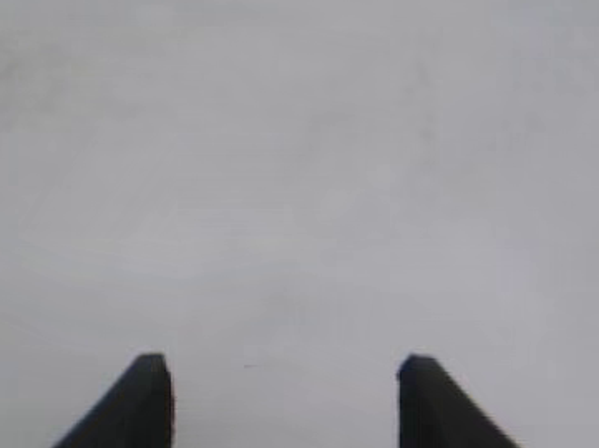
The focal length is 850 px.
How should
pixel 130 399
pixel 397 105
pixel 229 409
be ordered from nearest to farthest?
pixel 130 399 < pixel 229 409 < pixel 397 105

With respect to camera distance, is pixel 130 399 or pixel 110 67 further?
pixel 110 67

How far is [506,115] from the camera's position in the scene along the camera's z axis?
0.474 m

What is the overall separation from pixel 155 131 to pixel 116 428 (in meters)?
0.368

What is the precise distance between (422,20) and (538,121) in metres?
0.104

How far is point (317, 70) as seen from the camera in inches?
19.34

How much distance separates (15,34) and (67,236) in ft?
0.519

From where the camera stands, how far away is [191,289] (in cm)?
39.1

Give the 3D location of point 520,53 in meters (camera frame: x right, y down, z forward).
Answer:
(0.132, -0.102, 0.508)

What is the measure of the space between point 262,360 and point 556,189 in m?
0.181

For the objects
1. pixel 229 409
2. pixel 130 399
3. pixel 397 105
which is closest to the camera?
pixel 130 399

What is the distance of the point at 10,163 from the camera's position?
434 millimetres

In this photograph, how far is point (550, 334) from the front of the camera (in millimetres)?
384

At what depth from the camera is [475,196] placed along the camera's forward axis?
435 mm

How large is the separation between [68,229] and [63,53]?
0.432ft

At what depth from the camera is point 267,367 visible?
14.43 inches

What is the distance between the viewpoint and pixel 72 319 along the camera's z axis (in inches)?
14.87

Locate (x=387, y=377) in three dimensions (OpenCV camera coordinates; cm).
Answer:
(3.7, 6.5, 36.6)

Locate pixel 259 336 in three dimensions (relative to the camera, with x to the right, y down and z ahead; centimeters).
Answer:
(-1.8, 4.9, 37.6)

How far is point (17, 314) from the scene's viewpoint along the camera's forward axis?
0.378 metres

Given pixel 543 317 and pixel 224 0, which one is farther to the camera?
pixel 224 0

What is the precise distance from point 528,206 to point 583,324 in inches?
2.77

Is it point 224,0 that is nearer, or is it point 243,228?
point 243,228
